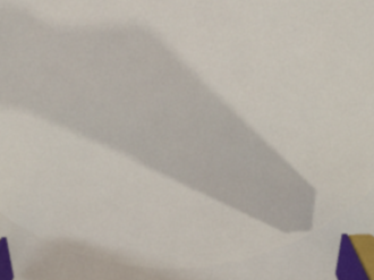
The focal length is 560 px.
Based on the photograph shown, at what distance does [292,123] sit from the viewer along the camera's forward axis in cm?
13.4

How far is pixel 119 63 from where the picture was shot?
126 millimetres

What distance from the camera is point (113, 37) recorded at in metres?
0.123

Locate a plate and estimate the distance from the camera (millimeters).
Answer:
(159, 94), 130 millimeters

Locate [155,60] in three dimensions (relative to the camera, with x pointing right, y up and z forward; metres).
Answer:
(-0.007, 0.018, 0.126)

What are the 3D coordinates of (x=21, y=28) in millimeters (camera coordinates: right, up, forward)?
(-36, 24, 121)

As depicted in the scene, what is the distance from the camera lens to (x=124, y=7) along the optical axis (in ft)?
0.394

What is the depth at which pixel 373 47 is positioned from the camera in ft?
0.416

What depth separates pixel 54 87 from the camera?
0.419ft

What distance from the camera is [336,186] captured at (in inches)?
5.63

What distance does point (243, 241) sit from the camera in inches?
5.89
